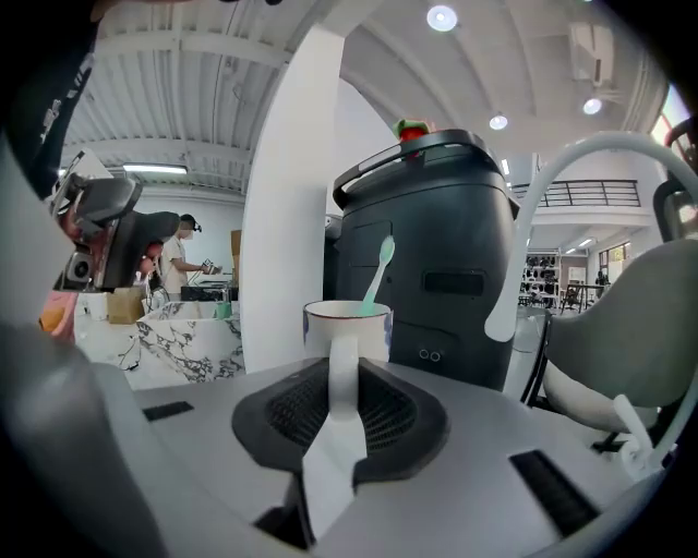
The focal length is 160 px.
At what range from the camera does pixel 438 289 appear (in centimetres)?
32.1

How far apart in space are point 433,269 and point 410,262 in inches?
2.21

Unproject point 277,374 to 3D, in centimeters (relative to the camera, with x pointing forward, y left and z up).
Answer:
(7.7, 3.8, -5.2)

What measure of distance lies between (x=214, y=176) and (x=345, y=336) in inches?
163.64

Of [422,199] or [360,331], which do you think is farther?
[422,199]

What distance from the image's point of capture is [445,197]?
30.9cm

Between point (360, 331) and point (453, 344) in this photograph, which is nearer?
point (360, 331)

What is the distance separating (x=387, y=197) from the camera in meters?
0.41

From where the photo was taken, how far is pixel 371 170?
15.11 inches

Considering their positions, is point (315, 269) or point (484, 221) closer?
point (484, 221)

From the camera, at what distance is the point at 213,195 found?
2814mm

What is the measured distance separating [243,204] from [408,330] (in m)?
4.52

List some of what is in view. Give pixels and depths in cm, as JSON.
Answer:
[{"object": "mug", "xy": [347, 324], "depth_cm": 11.2}]

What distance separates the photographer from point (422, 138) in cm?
27.4

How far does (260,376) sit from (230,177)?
13.288 feet

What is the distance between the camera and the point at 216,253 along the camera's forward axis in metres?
3.15

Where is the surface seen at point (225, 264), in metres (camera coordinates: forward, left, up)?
(3.294, 2.853, 0.300)

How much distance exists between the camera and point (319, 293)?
524 millimetres
